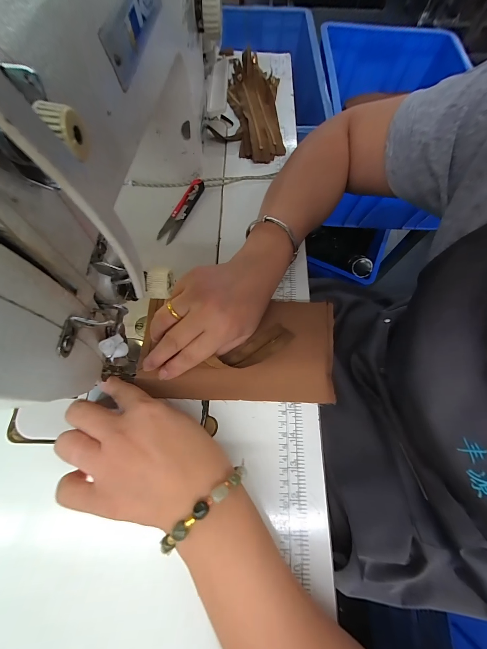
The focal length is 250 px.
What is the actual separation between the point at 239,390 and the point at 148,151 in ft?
1.01

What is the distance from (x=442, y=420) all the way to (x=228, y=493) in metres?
0.19

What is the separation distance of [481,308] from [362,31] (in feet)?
2.84

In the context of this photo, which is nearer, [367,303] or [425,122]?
[425,122]

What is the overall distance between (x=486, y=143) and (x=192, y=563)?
1.235ft

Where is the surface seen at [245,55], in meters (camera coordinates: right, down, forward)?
(0.004, -0.423, 0.396)

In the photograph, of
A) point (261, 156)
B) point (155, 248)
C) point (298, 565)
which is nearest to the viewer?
point (298, 565)

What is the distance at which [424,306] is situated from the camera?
0.854ft

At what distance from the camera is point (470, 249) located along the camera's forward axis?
0.20 metres

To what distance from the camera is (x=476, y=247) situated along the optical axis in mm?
201

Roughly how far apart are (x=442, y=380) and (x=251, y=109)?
452 mm

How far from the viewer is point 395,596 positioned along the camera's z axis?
1.182 feet

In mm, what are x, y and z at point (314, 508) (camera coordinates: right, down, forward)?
(64, 165, 226)

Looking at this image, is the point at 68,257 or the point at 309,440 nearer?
the point at 68,257

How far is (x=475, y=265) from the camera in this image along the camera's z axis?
20.4 centimetres

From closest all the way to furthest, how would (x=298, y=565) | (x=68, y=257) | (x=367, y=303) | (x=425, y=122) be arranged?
(x=68, y=257) < (x=298, y=565) < (x=425, y=122) < (x=367, y=303)

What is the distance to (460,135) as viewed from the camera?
213mm

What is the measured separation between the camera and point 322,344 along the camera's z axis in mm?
277

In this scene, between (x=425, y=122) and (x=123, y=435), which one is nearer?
(x=123, y=435)

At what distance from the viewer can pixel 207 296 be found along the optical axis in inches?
8.67

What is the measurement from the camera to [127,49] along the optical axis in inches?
5.52

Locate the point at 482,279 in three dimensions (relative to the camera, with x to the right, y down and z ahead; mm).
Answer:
(191, -36, 201)

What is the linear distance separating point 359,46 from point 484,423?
0.94m
